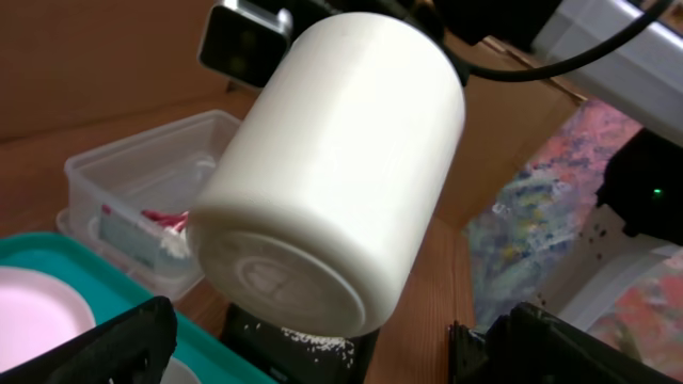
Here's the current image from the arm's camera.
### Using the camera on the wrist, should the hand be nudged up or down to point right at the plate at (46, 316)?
down

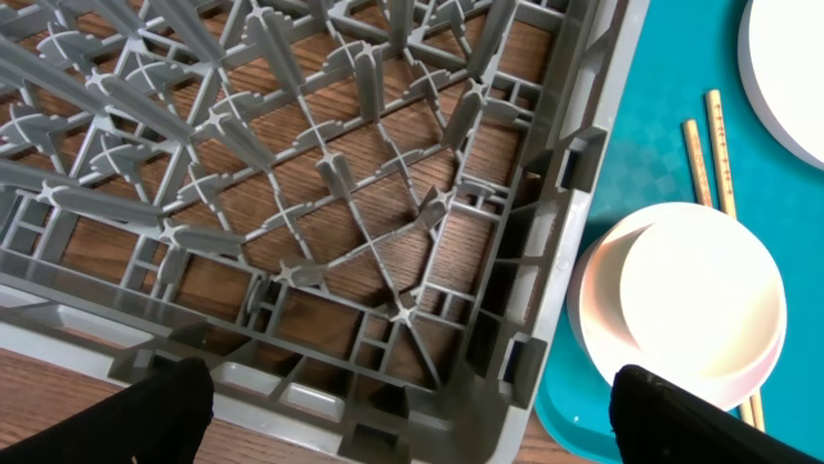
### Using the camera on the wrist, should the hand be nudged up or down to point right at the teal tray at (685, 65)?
up

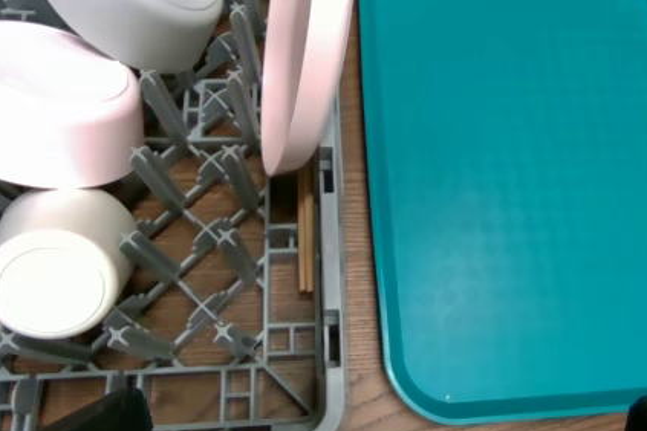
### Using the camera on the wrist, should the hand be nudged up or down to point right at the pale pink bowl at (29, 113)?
up

